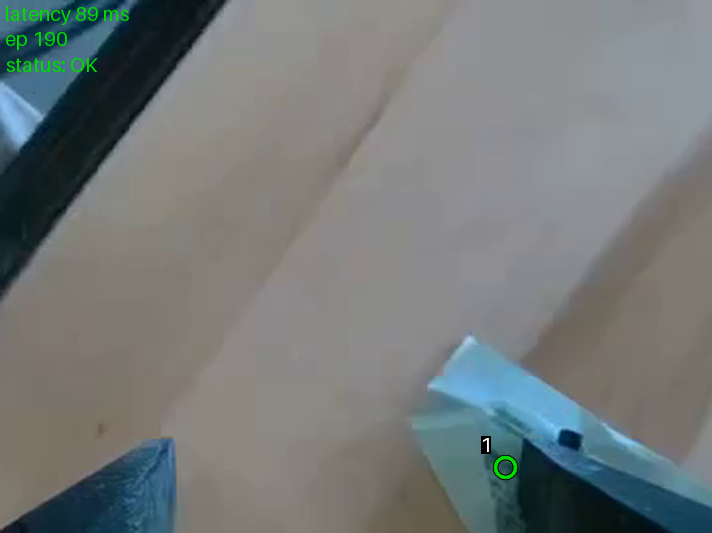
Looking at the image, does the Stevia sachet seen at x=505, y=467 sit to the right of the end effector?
Yep
